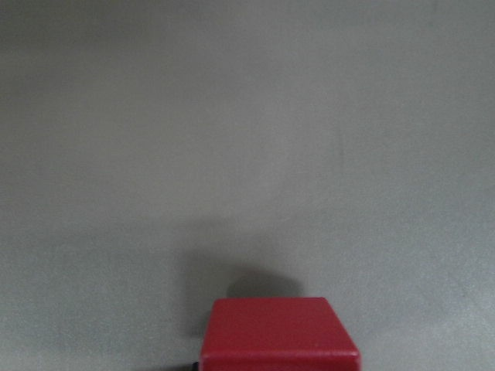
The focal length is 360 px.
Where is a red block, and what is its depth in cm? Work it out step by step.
Pixel: (255, 334)
Endpoints: (206, 334), (347, 334)
Size in pixels = 347 - 206 = 141 px
Actual size ~ 4.6 cm
Depth = focal length * actual size / size in pixels = 360 * 4.6 / 141 = 11.7 cm
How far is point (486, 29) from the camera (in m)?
0.176
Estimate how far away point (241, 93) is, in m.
0.168
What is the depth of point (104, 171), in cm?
16.4
